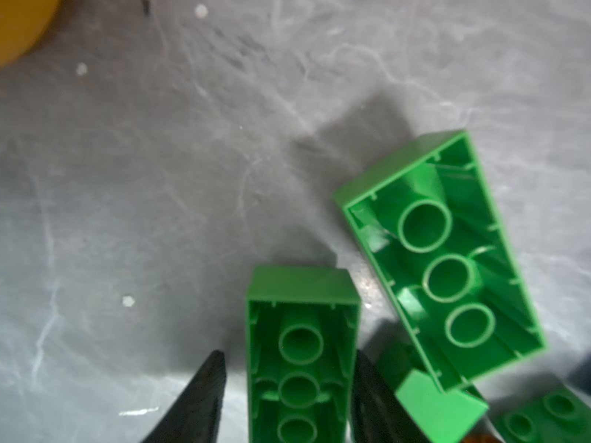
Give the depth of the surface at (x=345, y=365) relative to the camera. 7 cm.
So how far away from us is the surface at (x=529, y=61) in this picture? Its depth is about 7 cm.
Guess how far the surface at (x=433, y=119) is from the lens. Roughly 8 cm from the viewpoint.
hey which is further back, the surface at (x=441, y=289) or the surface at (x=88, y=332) The surface at (x=88, y=332), by depth.
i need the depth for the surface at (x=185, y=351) The camera is 10 cm from the surface at (x=185, y=351).
